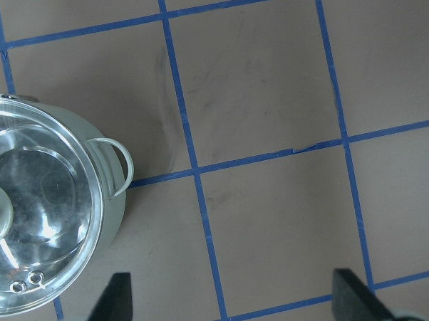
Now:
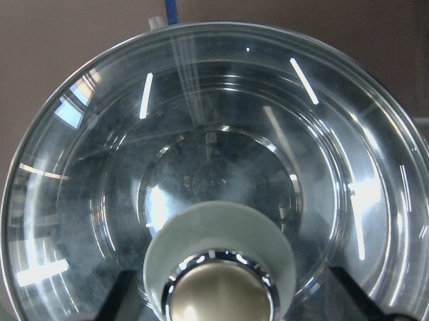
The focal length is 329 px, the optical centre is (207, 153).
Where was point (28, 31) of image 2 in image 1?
out of view
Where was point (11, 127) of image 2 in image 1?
out of view
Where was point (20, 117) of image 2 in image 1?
out of view
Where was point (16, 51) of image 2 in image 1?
out of view
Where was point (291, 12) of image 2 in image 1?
[82, 77]
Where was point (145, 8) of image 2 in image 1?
out of view
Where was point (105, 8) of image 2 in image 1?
out of view
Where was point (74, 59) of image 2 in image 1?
out of view
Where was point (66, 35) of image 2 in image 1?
out of view
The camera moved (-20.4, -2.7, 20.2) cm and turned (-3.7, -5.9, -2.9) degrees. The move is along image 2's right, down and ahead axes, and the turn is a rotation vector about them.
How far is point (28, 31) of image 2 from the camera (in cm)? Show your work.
Same point in image 1: out of view, so can't triangulate
Estimated depth ~ 30.9 cm
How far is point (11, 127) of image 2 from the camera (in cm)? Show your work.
Same point in image 1: out of view, so can't triangulate
Estimated depth ~ 31.8 cm
